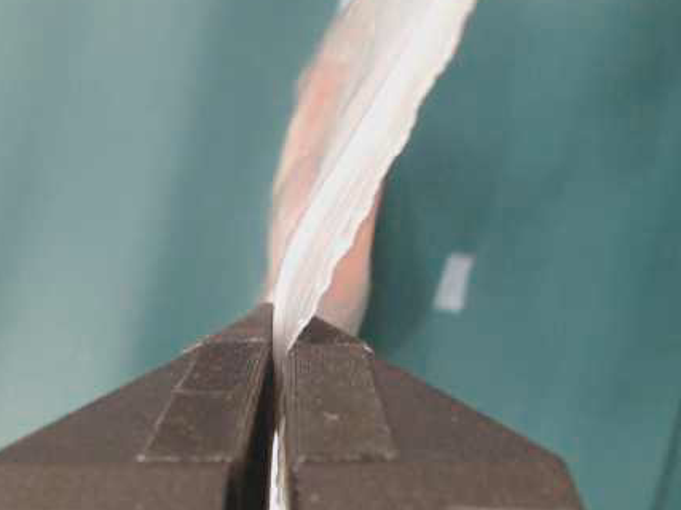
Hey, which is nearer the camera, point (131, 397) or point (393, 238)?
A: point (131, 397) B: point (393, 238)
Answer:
A
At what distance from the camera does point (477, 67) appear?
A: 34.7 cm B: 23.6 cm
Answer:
A
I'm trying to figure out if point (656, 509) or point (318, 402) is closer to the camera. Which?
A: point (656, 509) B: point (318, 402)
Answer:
B
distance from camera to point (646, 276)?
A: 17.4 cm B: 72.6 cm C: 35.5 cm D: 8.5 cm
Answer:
C
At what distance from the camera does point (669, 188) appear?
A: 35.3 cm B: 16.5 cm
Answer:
A
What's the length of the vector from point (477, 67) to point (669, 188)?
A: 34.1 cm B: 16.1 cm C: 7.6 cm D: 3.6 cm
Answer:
C
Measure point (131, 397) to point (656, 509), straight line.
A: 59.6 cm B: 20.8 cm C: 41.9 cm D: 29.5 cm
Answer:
D
